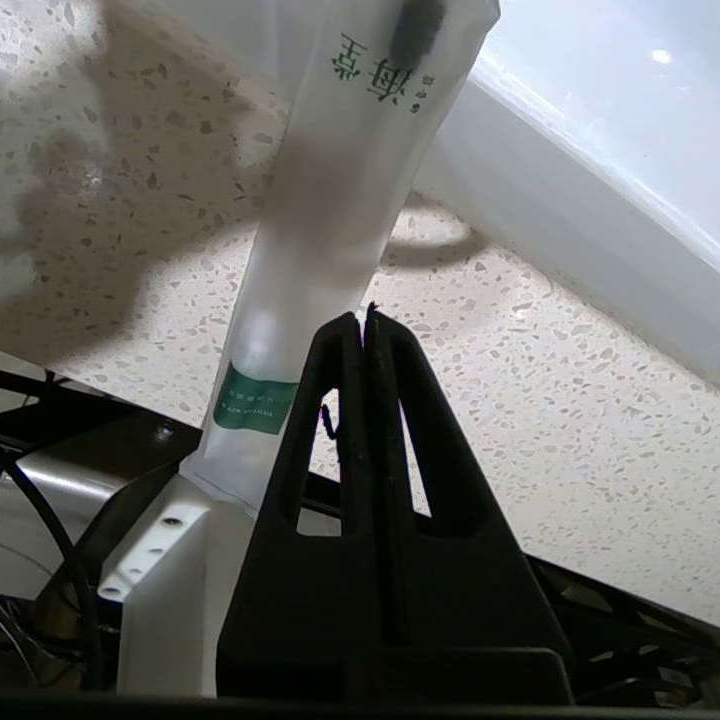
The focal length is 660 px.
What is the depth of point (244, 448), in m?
0.245
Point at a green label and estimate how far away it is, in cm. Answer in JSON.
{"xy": [252, 406], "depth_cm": 22.6}
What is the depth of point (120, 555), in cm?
37.7
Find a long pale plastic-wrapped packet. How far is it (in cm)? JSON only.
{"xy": [394, 51], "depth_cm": 14.3}
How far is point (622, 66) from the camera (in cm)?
29.0
